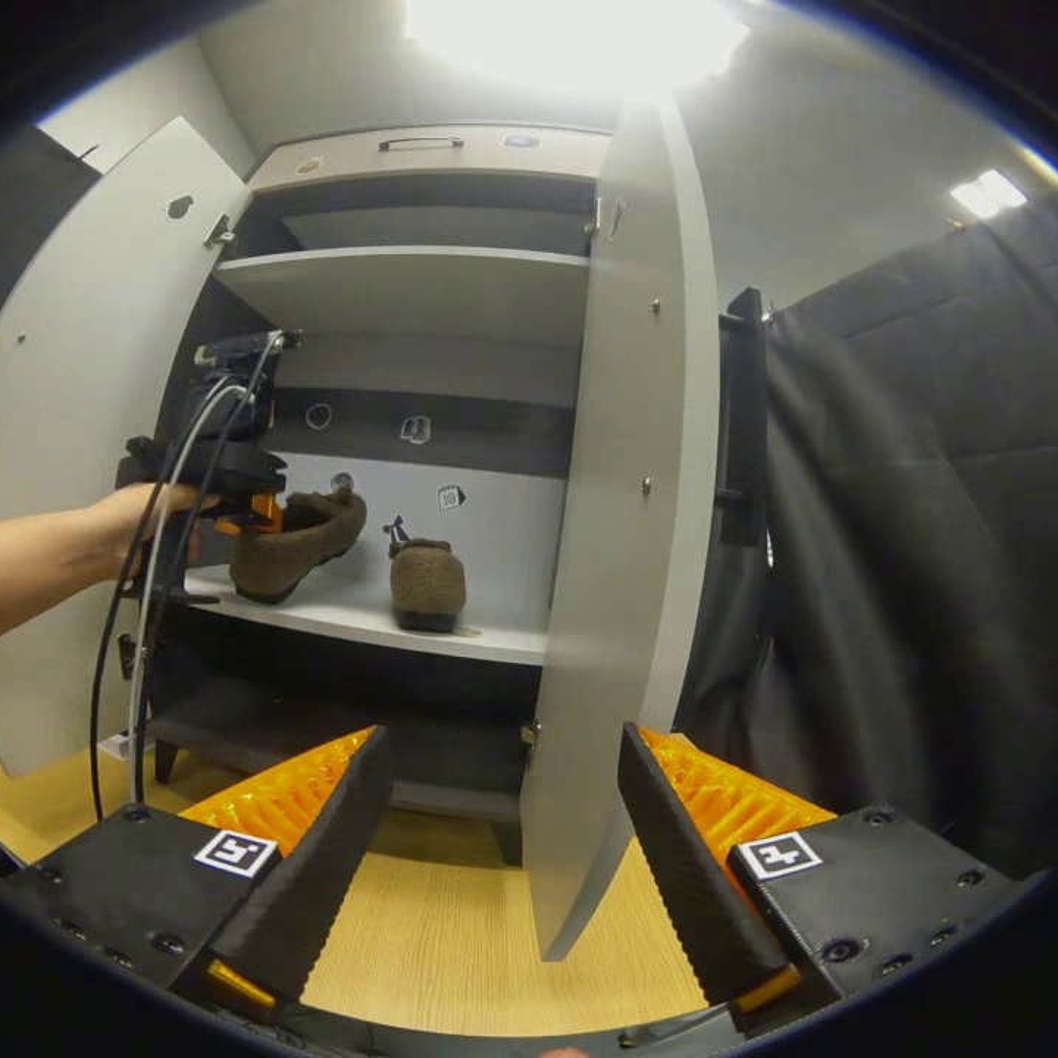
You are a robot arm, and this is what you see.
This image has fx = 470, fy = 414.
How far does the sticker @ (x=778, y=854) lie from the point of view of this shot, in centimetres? Around 6.0 cm.
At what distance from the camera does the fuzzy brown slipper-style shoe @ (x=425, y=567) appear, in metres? Around 0.441 m.
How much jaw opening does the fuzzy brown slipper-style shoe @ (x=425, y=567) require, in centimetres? Around 7.2 cm.
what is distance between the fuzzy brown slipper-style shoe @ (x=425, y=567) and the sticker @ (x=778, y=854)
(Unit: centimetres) Around 40.5 cm.
